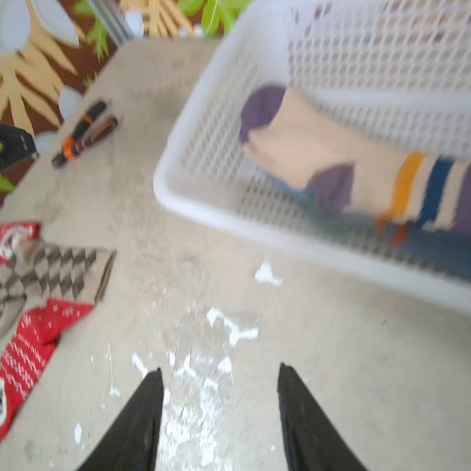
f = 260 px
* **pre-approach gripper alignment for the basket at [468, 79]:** 24.6 cm to the right, 10.0 cm up
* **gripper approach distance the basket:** 23.9 cm
